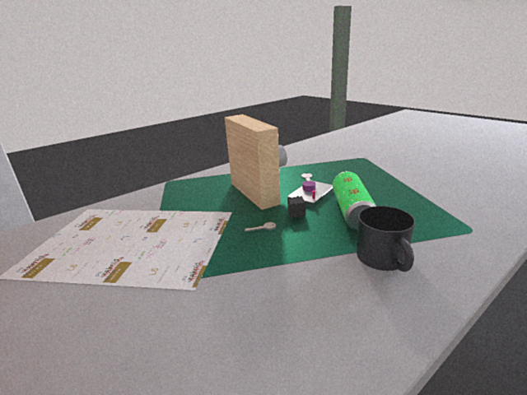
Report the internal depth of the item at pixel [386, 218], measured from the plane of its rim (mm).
59
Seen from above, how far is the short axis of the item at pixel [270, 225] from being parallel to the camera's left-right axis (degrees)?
88
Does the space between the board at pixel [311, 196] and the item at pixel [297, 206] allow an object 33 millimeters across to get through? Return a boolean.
False
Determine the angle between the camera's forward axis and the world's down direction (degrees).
64
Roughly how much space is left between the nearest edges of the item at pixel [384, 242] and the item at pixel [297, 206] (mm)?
121
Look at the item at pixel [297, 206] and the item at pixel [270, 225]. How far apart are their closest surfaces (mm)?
38
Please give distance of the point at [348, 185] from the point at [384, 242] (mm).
168
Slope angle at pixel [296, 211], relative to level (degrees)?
90
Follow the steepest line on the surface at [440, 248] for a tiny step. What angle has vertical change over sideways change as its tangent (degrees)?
0
